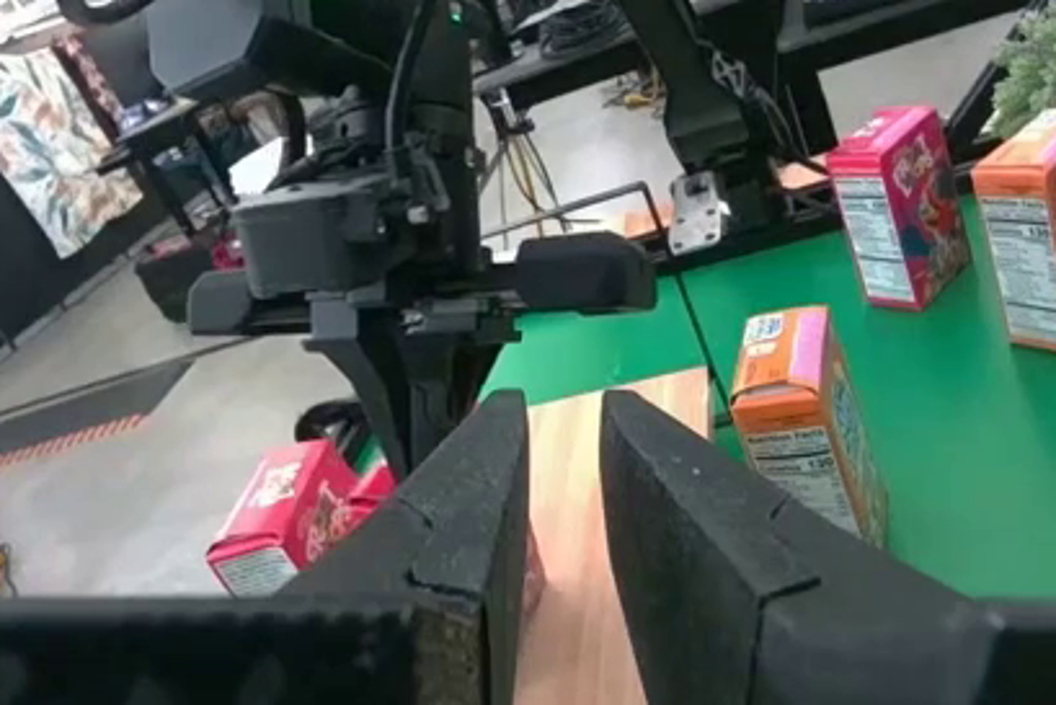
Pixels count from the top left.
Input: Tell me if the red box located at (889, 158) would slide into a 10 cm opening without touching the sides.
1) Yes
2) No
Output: 1)
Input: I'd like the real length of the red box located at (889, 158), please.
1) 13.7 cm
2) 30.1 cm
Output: 1)
